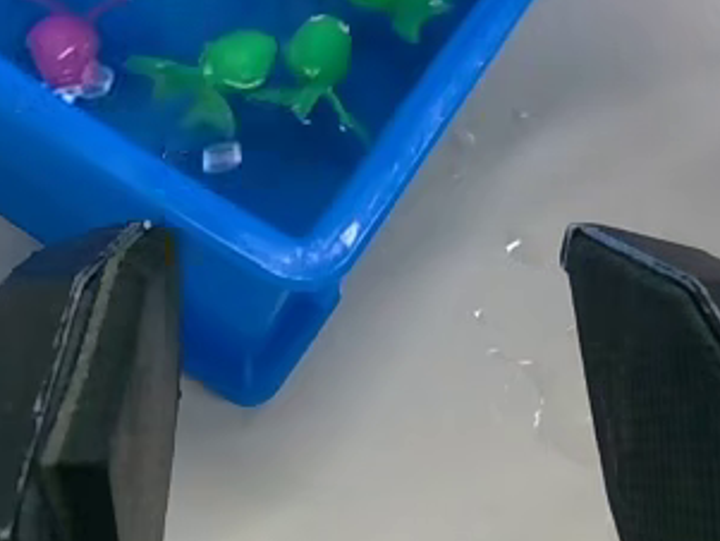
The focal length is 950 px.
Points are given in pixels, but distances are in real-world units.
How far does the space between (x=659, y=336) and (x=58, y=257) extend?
0.049m

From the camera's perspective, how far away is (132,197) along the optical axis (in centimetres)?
17.0

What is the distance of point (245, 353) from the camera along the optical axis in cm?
20.9

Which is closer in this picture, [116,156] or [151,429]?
[151,429]

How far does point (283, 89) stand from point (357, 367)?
75mm

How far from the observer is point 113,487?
2.33 inches

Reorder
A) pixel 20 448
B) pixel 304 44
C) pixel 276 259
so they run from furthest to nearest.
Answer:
pixel 304 44 → pixel 276 259 → pixel 20 448

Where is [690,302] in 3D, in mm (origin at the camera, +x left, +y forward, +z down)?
(-25, 72, 2)

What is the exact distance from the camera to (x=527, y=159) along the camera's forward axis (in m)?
0.283

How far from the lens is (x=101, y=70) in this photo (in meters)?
0.236

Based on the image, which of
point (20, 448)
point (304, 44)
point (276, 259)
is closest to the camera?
point (20, 448)

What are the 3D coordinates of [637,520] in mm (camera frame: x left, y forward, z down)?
(-24, 81, 21)

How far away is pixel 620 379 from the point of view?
0.279ft

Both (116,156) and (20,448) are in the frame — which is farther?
(116,156)

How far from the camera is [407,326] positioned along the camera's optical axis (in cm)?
24.8

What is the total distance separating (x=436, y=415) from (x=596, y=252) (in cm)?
15.2

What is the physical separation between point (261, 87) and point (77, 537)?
0.654 ft

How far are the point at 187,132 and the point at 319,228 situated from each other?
0.079m

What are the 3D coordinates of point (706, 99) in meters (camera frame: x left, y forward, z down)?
(-0.117, 0.323, -0.058)

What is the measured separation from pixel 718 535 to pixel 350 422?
17.0 cm

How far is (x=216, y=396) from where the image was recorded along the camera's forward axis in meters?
0.229

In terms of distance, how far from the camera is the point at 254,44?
24.1 centimetres

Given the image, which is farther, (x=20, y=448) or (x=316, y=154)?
(x=316, y=154)
